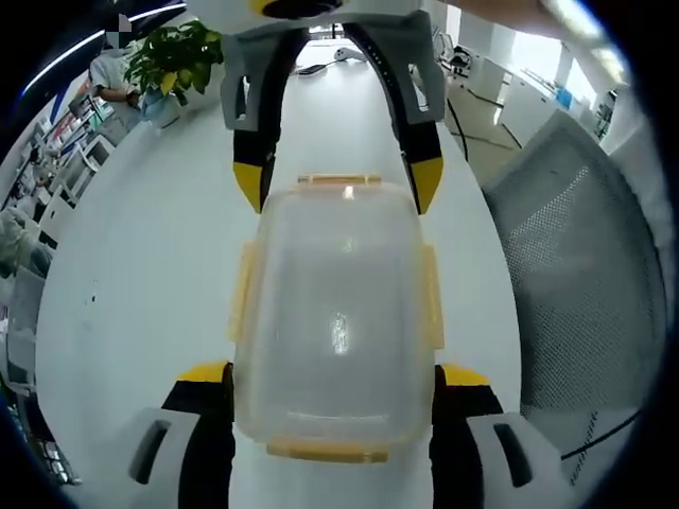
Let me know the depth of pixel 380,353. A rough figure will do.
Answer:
12 cm
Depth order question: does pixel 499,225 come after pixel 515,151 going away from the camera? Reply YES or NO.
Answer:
NO
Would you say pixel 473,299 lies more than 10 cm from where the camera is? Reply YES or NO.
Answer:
YES
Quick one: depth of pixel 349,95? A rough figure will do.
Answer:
38 cm
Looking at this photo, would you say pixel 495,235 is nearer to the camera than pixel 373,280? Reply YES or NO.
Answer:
NO
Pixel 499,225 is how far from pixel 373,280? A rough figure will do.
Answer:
23 cm
